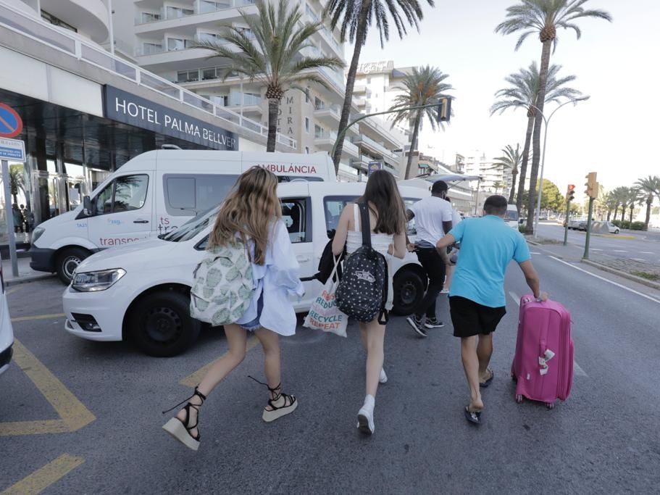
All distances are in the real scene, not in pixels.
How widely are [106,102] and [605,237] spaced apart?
3682 cm

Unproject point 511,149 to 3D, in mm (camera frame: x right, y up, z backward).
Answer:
(26523, 14345, -55747)

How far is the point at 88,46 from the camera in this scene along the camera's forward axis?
11.2 m

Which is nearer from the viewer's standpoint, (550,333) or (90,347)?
(550,333)

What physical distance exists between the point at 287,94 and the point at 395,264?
90.2 ft

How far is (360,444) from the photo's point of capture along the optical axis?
2572 mm

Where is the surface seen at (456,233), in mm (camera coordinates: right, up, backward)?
(1005, 110, -3031)

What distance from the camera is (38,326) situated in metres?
4.87

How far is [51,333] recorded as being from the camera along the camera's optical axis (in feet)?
15.0

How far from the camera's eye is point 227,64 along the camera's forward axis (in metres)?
30.5

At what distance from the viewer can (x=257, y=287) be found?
2.60m

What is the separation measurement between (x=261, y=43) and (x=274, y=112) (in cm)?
318

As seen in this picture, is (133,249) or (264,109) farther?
(264,109)

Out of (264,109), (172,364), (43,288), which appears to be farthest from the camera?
(264,109)

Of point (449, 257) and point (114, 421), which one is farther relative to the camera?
point (449, 257)

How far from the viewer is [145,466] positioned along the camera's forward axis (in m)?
2.31

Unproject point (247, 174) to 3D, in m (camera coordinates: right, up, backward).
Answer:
(-0.57, 0.50, -2.59)

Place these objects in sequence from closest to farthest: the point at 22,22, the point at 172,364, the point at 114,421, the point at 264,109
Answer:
the point at 114,421 → the point at 172,364 → the point at 22,22 → the point at 264,109

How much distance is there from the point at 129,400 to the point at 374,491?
2115 mm

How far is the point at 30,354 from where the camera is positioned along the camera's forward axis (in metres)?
3.97

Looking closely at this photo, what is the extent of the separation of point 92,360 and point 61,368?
258mm

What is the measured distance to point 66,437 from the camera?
2575mm

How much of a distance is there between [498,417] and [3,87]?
482 inches
